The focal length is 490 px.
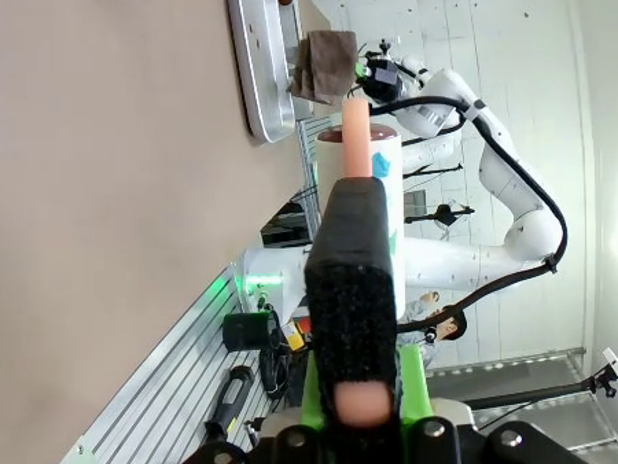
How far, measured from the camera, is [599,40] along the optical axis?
2.966 meters

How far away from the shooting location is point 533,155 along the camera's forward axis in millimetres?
3719

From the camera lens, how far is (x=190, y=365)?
82.0 cm

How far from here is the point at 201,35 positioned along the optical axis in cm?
66.0

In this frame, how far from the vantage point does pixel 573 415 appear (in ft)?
11.815

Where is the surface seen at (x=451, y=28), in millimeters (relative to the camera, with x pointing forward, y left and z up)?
(3545, -1072, 1607)

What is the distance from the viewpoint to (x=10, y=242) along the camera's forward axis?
0.291 meters

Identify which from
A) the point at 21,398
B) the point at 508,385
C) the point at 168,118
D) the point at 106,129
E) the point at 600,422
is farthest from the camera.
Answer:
the point at 508,385

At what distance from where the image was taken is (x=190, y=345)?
0.829 m

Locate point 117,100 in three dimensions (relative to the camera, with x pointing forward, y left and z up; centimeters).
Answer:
(44.2, 18.5, 12.5)

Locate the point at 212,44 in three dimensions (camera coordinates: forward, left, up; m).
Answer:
(0.704, 0.150, 0.281)

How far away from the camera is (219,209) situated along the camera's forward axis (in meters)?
0.679

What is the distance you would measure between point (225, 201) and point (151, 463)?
39.1cm

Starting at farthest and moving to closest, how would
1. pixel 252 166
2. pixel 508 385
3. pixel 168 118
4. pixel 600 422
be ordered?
pixel 508 385 > pixel 600 422 > pixel 252 166 > pixel 168 118

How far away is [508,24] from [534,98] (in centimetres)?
63.5

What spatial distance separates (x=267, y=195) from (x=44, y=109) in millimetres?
598

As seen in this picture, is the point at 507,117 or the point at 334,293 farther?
the point at 507,117

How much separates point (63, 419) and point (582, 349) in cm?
480.8

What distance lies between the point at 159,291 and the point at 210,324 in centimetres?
46.3

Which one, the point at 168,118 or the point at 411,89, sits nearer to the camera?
the point at 168,118

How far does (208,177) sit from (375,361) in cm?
57.9

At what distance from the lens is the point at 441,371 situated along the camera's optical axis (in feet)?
14.534

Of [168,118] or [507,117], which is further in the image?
[507,117]
